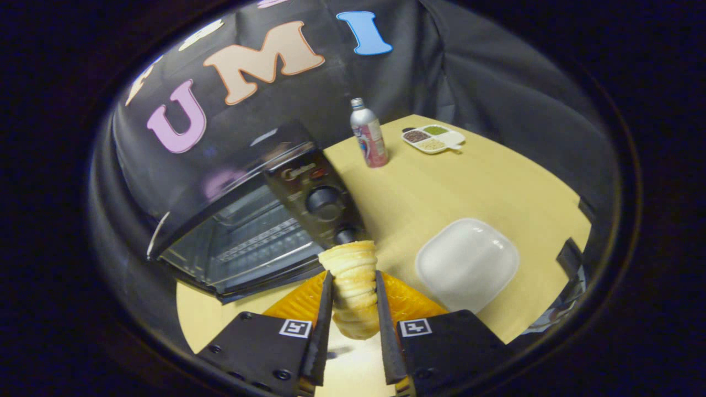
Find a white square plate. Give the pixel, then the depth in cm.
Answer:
[466,262], 20.5 cm

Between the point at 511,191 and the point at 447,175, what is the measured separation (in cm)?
14.9

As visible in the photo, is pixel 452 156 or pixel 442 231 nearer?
pixel 442 231

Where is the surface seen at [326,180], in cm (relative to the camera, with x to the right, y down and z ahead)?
(-2.8, -2.7, 16.5)

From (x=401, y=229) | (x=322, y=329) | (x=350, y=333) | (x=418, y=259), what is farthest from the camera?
(x=401, y=229)

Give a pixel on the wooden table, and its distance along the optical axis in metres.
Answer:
(485, 182), 0.298 metres

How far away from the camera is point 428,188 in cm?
33.5

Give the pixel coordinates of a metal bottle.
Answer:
(369, 135)

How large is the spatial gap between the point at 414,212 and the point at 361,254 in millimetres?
198

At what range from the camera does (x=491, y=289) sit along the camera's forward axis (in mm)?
163

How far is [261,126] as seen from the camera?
0.506m

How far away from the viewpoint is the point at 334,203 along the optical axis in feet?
0.544

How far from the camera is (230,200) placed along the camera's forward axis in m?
0.144

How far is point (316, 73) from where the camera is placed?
0.430 meters

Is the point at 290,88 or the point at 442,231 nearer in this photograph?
the point at 442,231

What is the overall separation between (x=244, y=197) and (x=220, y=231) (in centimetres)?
29.1

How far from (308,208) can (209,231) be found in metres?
0.313

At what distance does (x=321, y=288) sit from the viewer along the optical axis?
0.110m

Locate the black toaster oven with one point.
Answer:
[258, 220]

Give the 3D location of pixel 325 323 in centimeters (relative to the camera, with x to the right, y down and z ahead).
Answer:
(-1.6, 6.9, 7.3)

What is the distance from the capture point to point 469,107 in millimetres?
628
